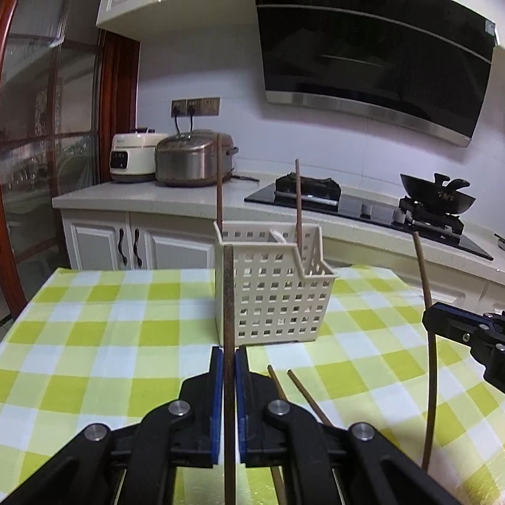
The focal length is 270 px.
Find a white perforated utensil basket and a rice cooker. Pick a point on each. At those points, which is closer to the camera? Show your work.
White perforated utensil basket: at (283, 290), depth ≈ 31.9 cm
Rice cooker: at (131, 163), depth ≈ 98.9 cm
Comparison: 31.9 < 98.9
Closer to the camera: white perforated utensil basket
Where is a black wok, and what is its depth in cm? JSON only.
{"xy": [439, 199], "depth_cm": 62.1}
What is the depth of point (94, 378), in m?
0.29
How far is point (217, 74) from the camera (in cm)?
98.3
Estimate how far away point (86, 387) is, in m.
0.27
